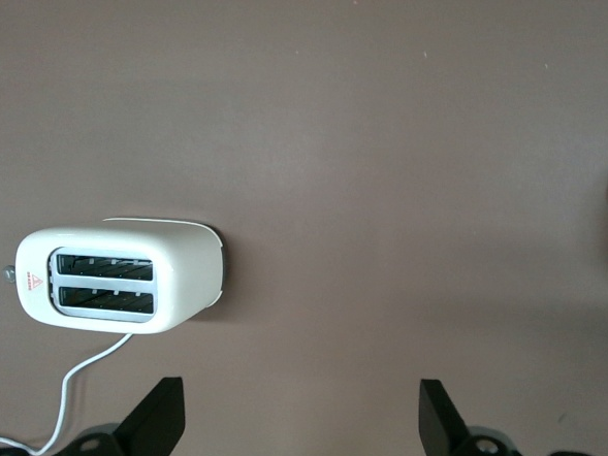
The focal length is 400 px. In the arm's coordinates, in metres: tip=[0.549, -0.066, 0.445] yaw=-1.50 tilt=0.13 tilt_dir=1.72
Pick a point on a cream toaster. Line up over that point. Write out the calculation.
Cream toaster: pixel (119, 277)
Going straight down, the gripper lands at: (356, 263)
Offset right in the image ≈ -0.301 m
Offset up in the image ≈ 0.001 m
Image right, in the arm's axes = (cos(yaw), sin(yaw)) = (cos(-1.50), sin(-1.50)) = (0.071, -0.997)
Image up, in the arm's axes = (-sin(yaw), cos(yaw)) = (0.997, 0.071)
Move = offset right × image right + offset up × image up = -0.301 × (0.071, -0.997) + 0.001 × (0.997, 0.071) = (-0.020, 0.300) m
Goal = tip + move = (0.549, -0.066) + (-0.020, 0.300) = (0.529, 0.234) m
Distance to move = √((-0.020)² + 0.300²) = 0.301 m
Lined up before the move (within 0.02 m)? 0.301 ≥ 0.02, so no
